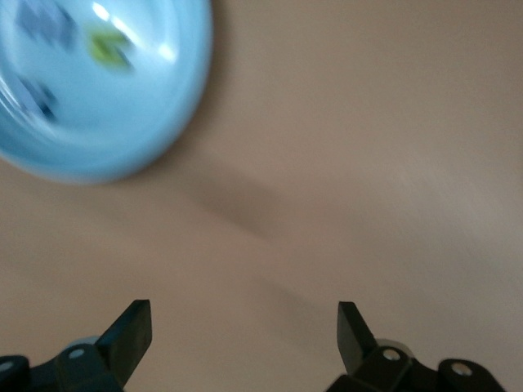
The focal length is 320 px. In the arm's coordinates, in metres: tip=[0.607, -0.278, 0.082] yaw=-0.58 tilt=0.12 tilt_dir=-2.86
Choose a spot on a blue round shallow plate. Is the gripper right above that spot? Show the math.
Blue round shallow plate: pixel (104, 77)
Where the gripper would land: (259, 259)
Offset right in the image ≈ -0.105 m
Offset up in the image ≈ 0.139 m
Image right, in the arm's axes = (cos(yaw), sin(yaw)) = (cos(-0.58), sin(-0.58)) = (0.836, -0.548)
Image up, in the arm's axes = (-sin(yaw), cos(yaw)) = (0.548, 0.836)
Move = offset right × image right + offset up × image up = -0.105 × (0.836, -0.548) + 0.139 × (0.548, 0.836) = (-0.012, 0.174) m
New position = tip + move = (0.607, -0.278) + (-0.012, 0.174) = (0.595, -0.104) m
Length of the move = √((-0.012)² + 0.174²) = 0.174 m
Lined up (within 0.02 m)? 0.174 ≥ 0.02, so no
